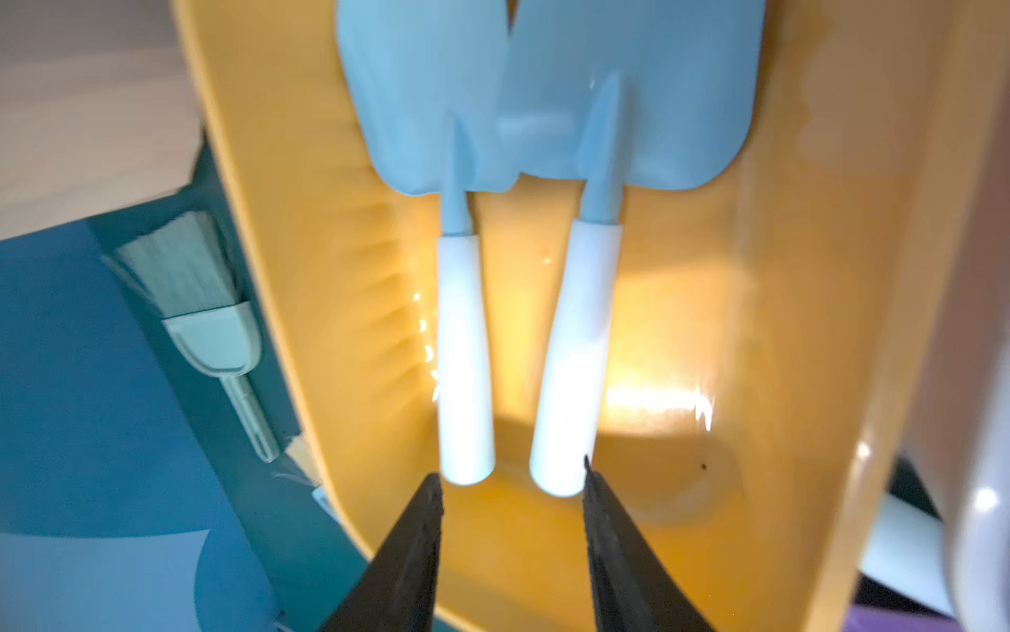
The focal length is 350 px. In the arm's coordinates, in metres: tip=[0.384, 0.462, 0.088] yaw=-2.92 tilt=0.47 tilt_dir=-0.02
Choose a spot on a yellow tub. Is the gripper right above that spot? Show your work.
Yellow tub: at (820, 284)
Going straight down, the gripper lands at: (564, 399)
Offset right in the image ~ 0.061 m
Offset up in the image ~ 0.056 m
Image right, in the arm's axes = (cos(yaw), sin(yaw)) = (cos(-2.92), sin(-2.92)) = (-0.976, -0.220)
Image up, in the arm's axes = (-sin(yaw), cos(yaw)) = (0.220, -0.976)
Move = offset right * image right + offset up * image up = 0.061 * (-0.976, -0.220) + 0.056 * (0.220, -0.976) = (-0.047, -0.068) m
Target = tip + move = (0.384, 0.462) + (-0.047, -0.068) = (0.337, 0.394) m
Distance to move = sqrt((-0.047)**2 + (-0.068)**2) = 0.083 m
Lined up (within 0.02 m)? 0.083 >= 0.02, so no
